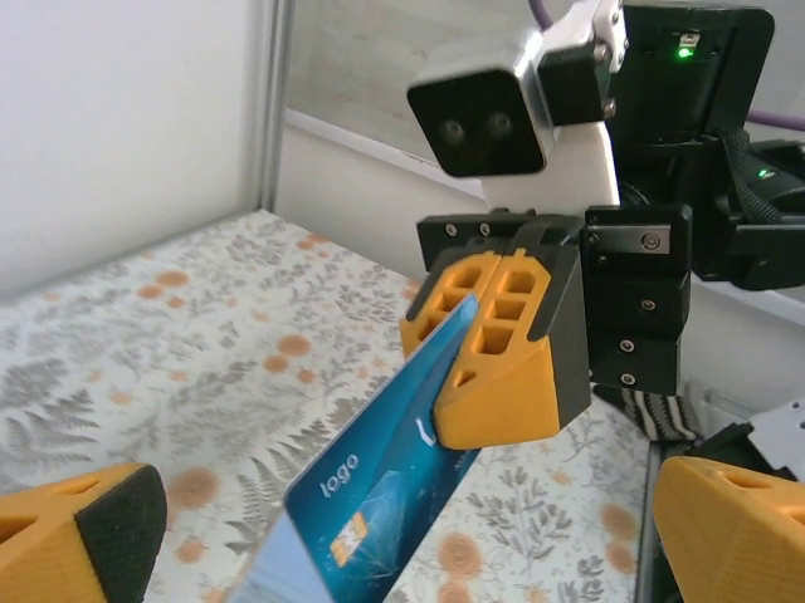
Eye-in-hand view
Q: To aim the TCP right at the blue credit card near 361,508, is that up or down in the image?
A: down
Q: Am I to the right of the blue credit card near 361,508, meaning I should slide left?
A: Yes
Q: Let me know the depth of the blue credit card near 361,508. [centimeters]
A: 11.9
